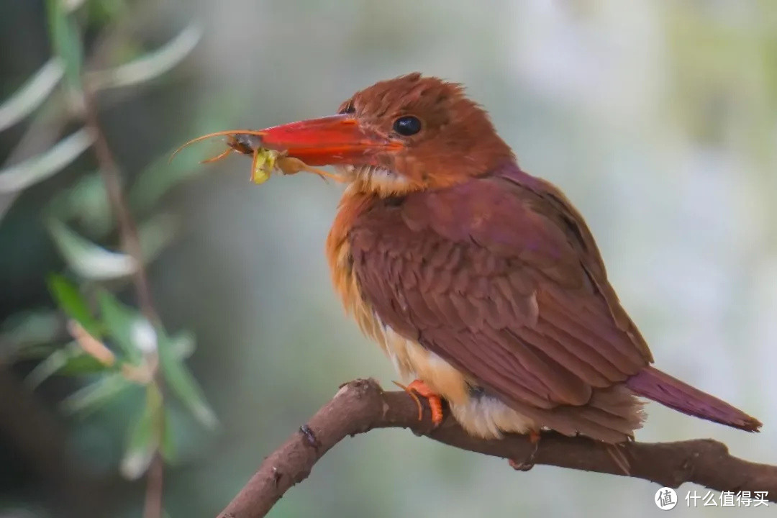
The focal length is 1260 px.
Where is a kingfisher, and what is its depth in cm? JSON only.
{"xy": [479, 271], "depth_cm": 50.4}
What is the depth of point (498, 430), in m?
0.51
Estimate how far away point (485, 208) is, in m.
0.52
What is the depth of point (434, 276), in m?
0.51
